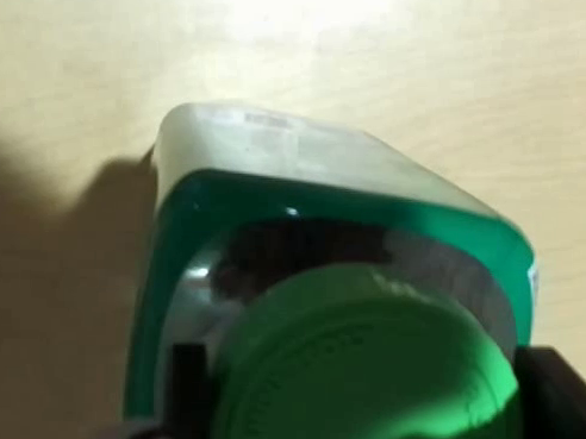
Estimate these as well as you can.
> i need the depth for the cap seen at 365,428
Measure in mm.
146 mm.
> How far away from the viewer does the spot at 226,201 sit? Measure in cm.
17.8 cm.
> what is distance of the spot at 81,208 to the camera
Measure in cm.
49.4 cm.
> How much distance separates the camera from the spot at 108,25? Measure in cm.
48.3 cm.
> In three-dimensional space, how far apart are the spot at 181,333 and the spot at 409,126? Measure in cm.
36.2 cm.
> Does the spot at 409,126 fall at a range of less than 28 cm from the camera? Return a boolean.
False
